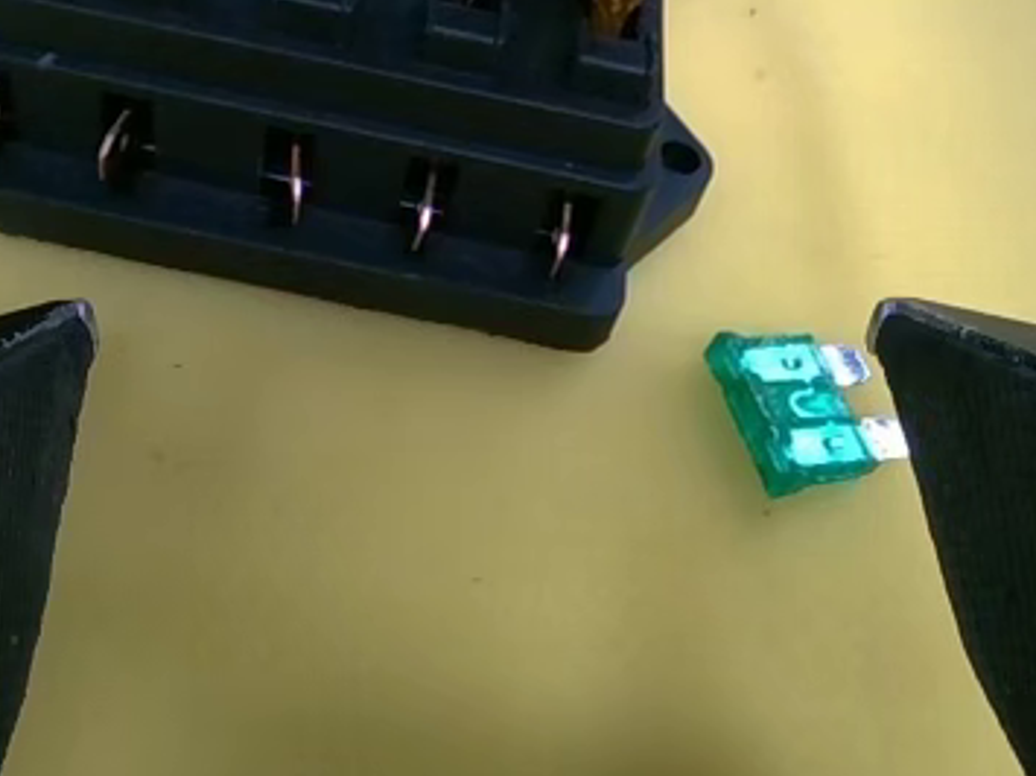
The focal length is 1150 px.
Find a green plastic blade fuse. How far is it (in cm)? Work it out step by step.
Location: (780, 380)
Edge pixels: (776, 336), (841, 480)
Span in pixels = sqrt((841 - 776)**2 + (480 - 336)**2) = 158 px
Actual span ~ 1.6 cm
Distance from the camera = focal length * actual span / span in pixels = 1150 * 1.6 / 158 = 11.6 cm
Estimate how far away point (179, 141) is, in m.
0.12
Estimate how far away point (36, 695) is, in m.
0.09
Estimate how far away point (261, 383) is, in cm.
11.8
